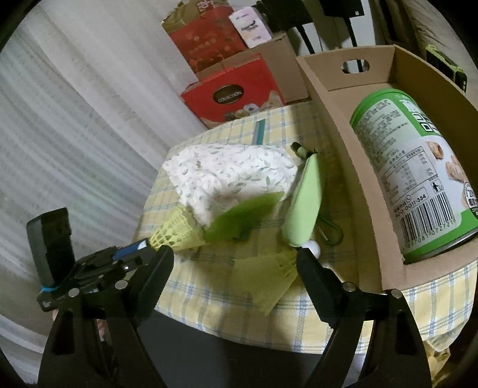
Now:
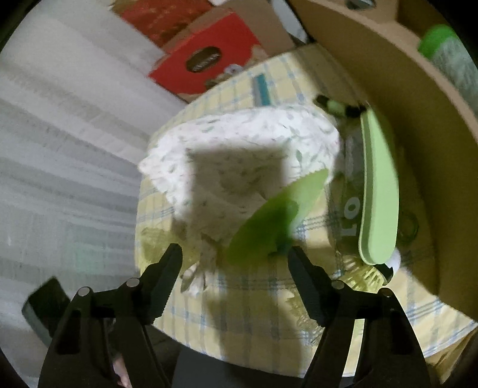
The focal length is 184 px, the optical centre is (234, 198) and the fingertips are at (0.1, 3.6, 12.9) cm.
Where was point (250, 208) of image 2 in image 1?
[227, 207]
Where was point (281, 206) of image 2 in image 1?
[246, 209]
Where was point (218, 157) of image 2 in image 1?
[215, 171]
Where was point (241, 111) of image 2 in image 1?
[237, 145]
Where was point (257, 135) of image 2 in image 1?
[242, 162]
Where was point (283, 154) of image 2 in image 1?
[257, 177]
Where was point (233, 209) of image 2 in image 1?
[217, 206]
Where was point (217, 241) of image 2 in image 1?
[202, 225]
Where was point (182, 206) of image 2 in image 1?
[185, 197]
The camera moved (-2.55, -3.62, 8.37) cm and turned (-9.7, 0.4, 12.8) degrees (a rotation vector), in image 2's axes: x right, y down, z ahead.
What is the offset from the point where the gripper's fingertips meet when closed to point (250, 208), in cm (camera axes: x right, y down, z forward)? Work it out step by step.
In image 1: (227, 207)
Lens distortion: small
Corrected for the turn = (227, 207) rotated by (9.7, -0.4, -12.8) degrees = (224, 177)
Disparity in y = 177 - 208 = -31 px
Pixels from centre = 177 - 198 = -21 px
Depth = (focal length * move down - pixels from centre * move ahead) / disparity = (184 * (-3.62) - (-21) * 8.37) / (-31) = (-666.08 - (-175.77)) / (-31) = -490.31 / (-31) = 15.8 cm
Right of the camera = (x - centre x) * depth / focal length = (250 - 234) * 15.8 / 184 = 1.4 cm
Down from the camera = (y - centre y) * depth / focal length = (208 - 198) * 15.8 / 184 = 0.9 cm
From the fingertips = (right, down, depth) - fingertips = (1.4, 0.9, 15.8) - (0.1, 3.6, 12.9) = (1.3, -2.7, 2.9) cm
Is that point where the fingertips would close? no
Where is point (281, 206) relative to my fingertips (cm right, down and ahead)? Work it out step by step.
In image 1: (246, 209)
Lens distortion: small
Corrected for the turn = (246, 209) rotated by (9.7, -0.4, -12.8) degrees = (243, 175)
Disparity in x = 243 - 281 = -38 px
Pixels from centre = 243 - 234 = 9 px
Depth = (focal length * move right - pixels from centre * move ahead) / disparity = (184 * (-2.55) - 9 * 8.37) / (-38) = (-469.2 - 75.33) / (-38) = -544.53 / (-38) = 14.3 cm
Right of the camera = (x - centre x) * depth / focal length = (281 - 234) * 14.3 / 184 = 3.7 cm
Down from the camera = (y - centre y) * depth / focal length = (206 - 198) * 14.3 / 184 = 0.6 cm
From the fingertips = (right, down, depth) - fingertips = (3.7, 0.6, 14.3) - (0.1, 3.6, 12.9) = (3.6, -3.0, 1.4) cm
Is that point where the fingertips would close? no
